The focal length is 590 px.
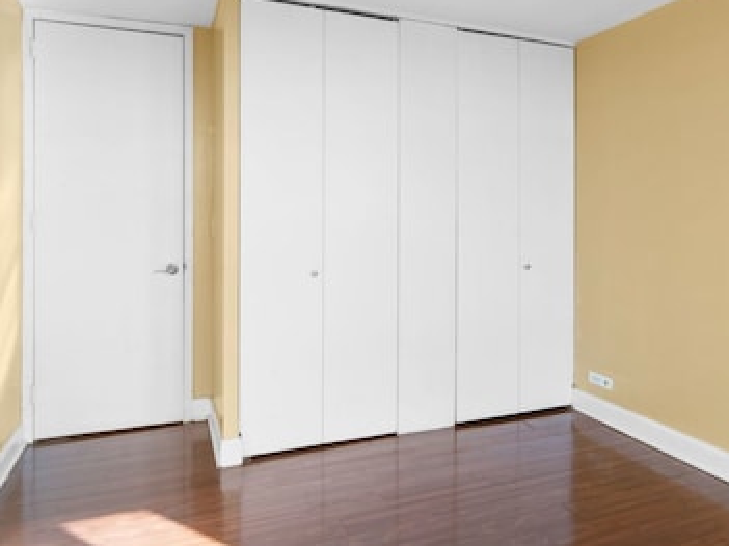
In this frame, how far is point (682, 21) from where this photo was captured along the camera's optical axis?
305cm

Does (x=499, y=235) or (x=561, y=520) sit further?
(x=499, y=235)

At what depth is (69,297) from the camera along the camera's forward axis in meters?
3.95

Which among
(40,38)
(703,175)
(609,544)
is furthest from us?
(40,38)

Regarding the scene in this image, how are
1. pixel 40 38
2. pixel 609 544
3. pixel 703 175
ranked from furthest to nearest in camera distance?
pixel 40 38 → pixel 703 175 → pixel 609 544

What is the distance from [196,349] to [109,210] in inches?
40.8

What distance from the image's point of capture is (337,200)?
11.6 ft

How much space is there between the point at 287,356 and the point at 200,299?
0.95 m

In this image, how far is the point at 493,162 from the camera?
3.84 m

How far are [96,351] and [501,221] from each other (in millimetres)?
2688

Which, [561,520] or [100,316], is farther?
[100,316]

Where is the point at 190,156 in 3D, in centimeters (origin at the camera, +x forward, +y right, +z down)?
(405, -111, -77)

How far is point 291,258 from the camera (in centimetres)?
348

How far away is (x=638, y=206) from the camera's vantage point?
136 inches

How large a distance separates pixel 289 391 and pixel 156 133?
187 cm

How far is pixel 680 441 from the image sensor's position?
125 inches

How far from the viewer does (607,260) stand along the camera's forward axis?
3761 mm

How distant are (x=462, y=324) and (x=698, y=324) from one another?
4.69 ft

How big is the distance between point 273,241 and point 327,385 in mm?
897

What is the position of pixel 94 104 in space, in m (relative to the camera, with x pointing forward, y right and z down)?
(3.88, -1.63, -1.05)

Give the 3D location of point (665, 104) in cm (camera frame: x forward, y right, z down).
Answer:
(321, 177, -99)

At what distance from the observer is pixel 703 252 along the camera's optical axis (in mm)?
3009
